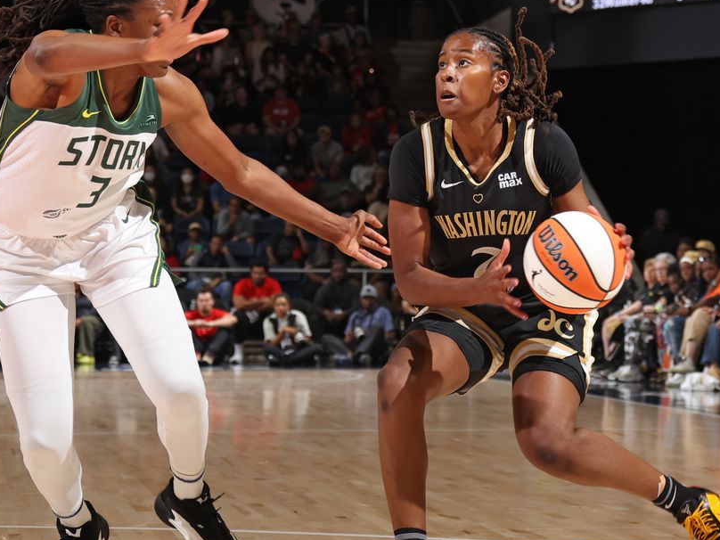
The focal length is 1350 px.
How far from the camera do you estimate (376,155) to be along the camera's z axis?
18536 mm

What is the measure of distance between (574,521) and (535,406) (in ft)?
5.61

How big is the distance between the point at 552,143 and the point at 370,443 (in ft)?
14.9

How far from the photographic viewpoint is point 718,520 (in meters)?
4.00

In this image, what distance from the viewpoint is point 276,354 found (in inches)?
613

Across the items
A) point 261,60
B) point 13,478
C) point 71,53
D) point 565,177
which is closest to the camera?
point 71,53

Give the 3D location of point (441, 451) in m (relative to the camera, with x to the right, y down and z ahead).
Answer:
(0.49, 1.08, 8.03)

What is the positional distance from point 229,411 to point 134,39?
7076mm

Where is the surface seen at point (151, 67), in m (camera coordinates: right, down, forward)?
(-0.57, -0.56, 3.73)

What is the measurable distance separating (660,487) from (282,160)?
14.3 metres

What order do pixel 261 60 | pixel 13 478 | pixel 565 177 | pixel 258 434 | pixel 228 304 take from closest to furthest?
pixel 565 177, pixel 13 478, pixel 258 434, pixel 228 304, pixel 261 60

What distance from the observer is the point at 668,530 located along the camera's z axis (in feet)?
17.4

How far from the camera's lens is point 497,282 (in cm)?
371

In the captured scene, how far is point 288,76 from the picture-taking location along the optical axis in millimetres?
19555

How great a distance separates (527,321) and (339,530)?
1602 millimetres

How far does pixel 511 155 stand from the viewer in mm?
4210

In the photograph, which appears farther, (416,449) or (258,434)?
(258,434)

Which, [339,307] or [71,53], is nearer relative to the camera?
[71,53]

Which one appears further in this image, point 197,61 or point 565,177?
point 197,61

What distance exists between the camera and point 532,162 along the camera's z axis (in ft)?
13.7

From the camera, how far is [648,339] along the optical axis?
1353 cm

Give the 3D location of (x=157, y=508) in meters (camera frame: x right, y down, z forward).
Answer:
(-0.66, 0.78, 4.44)

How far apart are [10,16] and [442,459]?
13.6 feet
